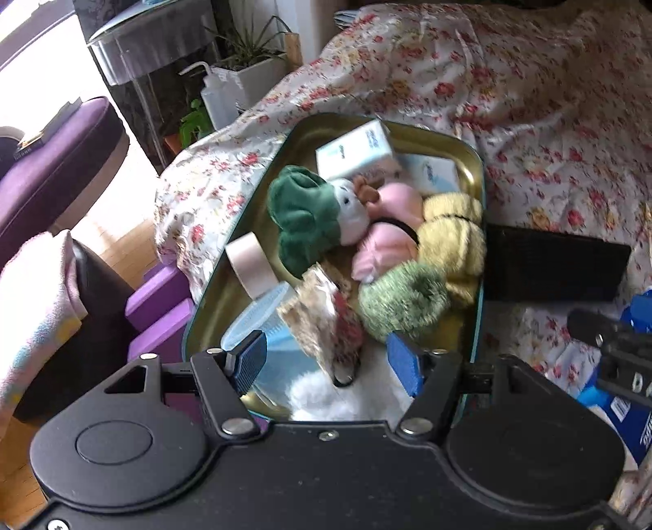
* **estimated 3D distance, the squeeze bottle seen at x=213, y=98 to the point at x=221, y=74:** 6 cm
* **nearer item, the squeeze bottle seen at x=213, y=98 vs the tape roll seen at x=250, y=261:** the tape roll
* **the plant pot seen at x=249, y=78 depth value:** 49 cm
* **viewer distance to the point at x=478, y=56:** 29 cm
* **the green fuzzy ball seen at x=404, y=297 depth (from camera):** 18 cm
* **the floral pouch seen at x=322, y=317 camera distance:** 16 cm
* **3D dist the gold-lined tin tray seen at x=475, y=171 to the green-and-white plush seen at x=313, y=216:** 18 cm
